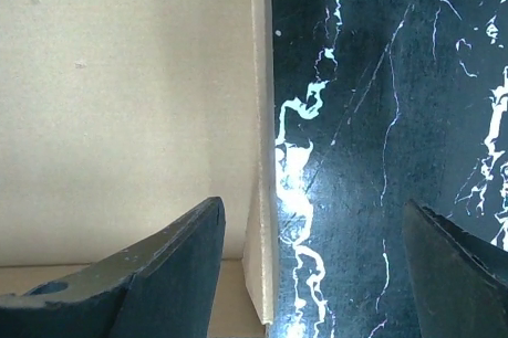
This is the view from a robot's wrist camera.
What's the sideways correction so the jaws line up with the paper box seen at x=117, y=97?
0.102 m left
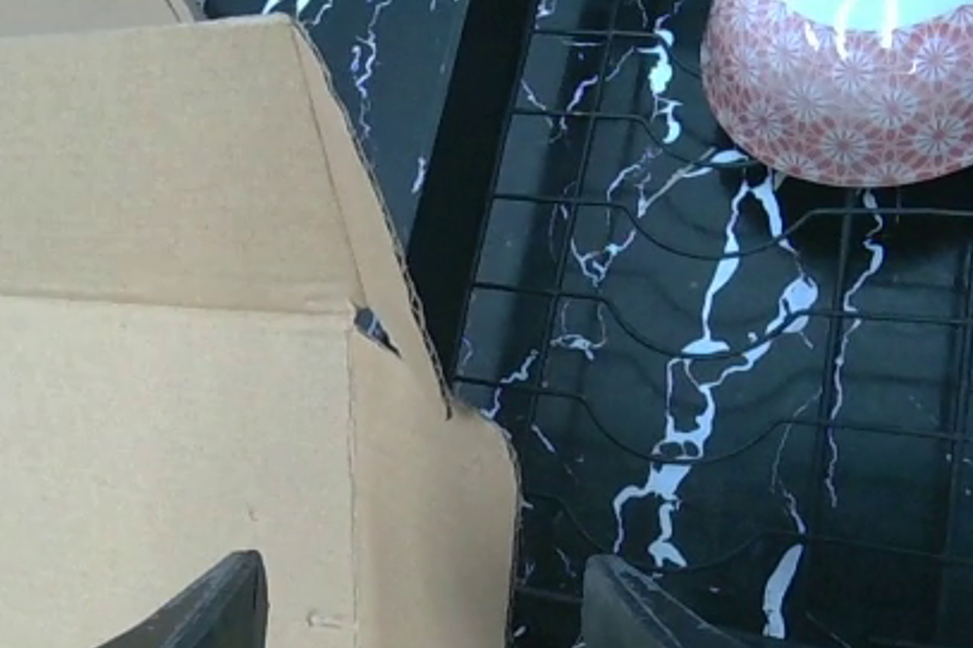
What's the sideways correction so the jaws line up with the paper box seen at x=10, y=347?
0.105 m left
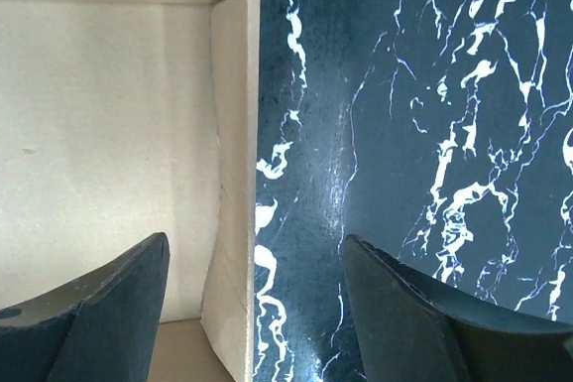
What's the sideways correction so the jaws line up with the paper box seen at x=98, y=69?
0.073 m left
